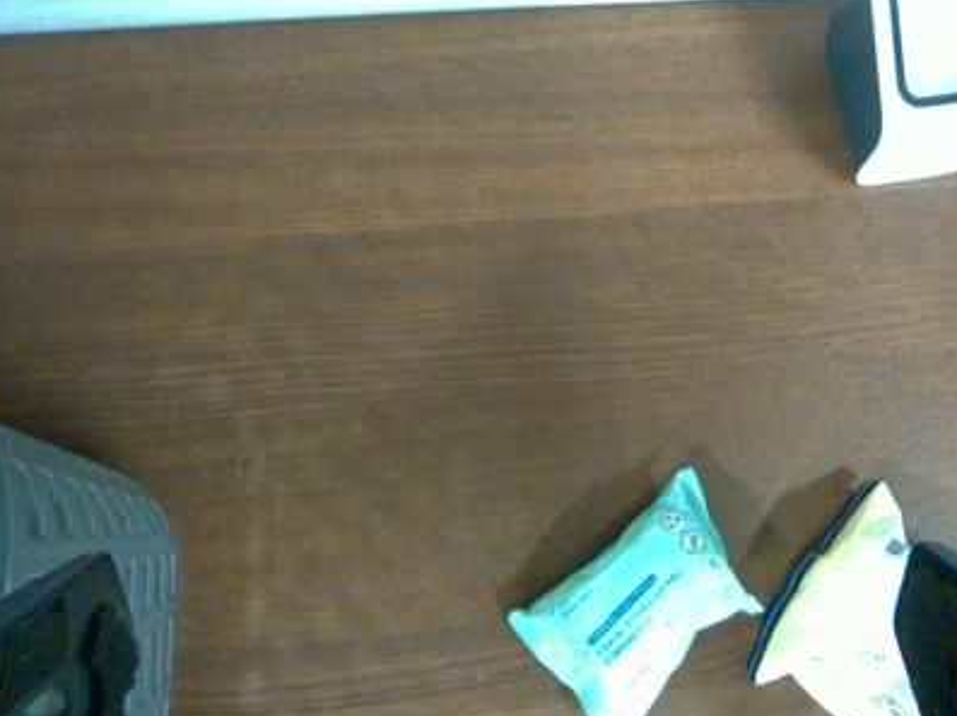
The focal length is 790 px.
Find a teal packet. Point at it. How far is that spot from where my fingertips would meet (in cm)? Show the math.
Where the fingertips would meet: pixel (512, 593), depth ≈ 9.5 cm
Teal packet: pixel (608, 628), depth ≈ 41.6 cm
Ahead = object depth - fingertip depth = 41.6 - 9.5 = 32.1 cm
Right of the fingertips ≈ 4.8 cm
Down from the fingertips ≈ 13.3 cm
Distance = √(ahead² + right² + down²) = √(32.1² + 4.8² + 13.3²) = 35.1 cm
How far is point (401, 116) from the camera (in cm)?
50.2
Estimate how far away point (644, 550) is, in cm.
42.5
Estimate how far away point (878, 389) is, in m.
0.48
